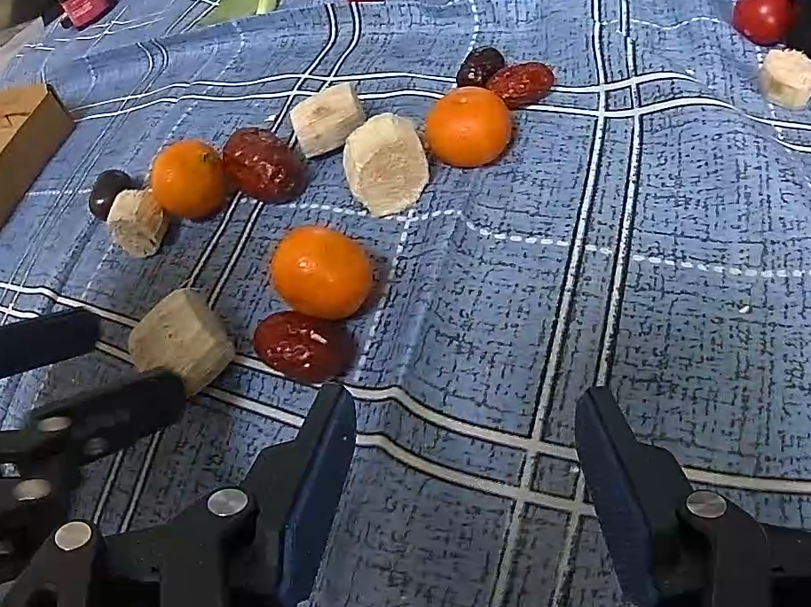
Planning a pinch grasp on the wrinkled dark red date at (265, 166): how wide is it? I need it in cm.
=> Probably around 2.8 cm.
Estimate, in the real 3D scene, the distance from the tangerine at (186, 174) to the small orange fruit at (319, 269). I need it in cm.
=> 9.6 cm or so.
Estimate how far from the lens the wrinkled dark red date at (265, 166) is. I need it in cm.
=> Roughly 21.3 cm.
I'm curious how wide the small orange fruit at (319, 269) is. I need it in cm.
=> Something like 3.4 cm.
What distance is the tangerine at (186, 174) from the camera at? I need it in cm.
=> I'd estimate 21.1 cm.
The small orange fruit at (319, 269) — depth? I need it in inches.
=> 6.5 in or so.
